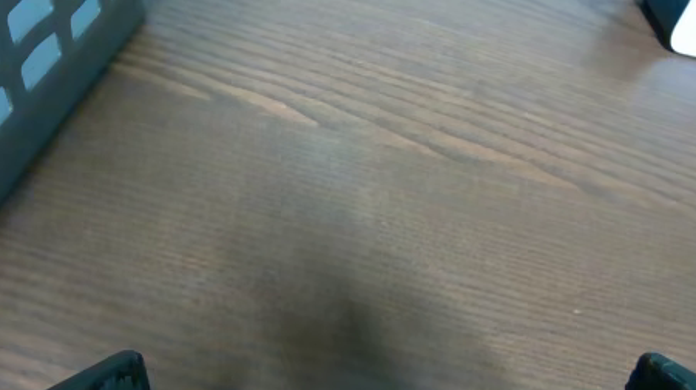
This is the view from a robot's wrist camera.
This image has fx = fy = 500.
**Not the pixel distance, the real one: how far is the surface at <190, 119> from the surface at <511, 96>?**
8.1 inches

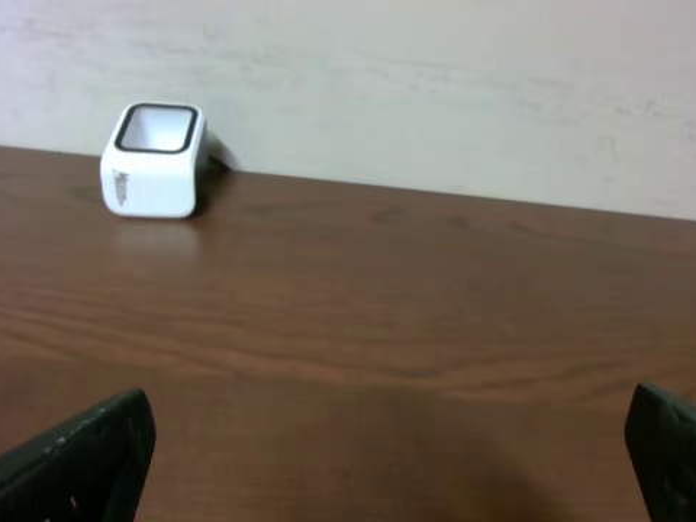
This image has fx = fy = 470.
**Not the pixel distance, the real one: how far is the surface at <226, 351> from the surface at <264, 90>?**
13.6 inches

